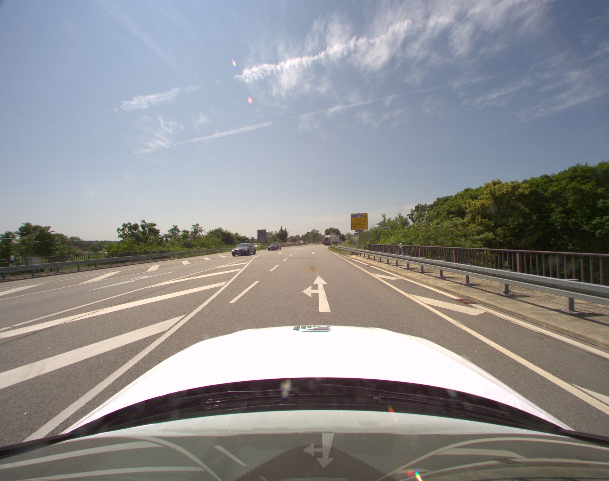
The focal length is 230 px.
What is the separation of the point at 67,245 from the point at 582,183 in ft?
228

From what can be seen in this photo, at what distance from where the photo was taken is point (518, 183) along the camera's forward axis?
88.7ft

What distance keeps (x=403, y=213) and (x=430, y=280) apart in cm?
2574

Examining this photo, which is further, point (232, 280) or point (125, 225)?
point (125, 225)

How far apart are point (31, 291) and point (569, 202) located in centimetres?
3936

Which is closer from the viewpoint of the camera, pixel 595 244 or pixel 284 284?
pixel 284 284

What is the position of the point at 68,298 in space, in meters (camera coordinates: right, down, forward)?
(-7.16, 1.74, 6.79)

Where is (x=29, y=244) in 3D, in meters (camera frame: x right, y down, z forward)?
(-39.83, 0.74, 32.53)

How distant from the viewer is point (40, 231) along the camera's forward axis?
112 ft

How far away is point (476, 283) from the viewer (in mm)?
6889

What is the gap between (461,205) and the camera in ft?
110

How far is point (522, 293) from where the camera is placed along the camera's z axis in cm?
557

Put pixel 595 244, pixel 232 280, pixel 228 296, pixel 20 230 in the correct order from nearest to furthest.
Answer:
pixel 228 296
pixel 232 280
pixel 595 244
pixel 20 230

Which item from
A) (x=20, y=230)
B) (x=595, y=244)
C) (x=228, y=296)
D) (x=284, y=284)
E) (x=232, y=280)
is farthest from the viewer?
(x=20, y=230)

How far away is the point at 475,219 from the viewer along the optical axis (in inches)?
1204

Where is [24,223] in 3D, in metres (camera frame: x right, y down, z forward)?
(-43.40, -2.28, 34.80)

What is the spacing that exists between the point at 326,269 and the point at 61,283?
473 inches

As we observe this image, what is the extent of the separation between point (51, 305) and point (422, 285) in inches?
415

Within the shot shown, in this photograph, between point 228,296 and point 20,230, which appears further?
point 20,230

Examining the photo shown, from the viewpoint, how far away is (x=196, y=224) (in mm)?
47558

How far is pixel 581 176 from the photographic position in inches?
918

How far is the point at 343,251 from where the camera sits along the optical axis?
26087 mm

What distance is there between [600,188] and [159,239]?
193 ft
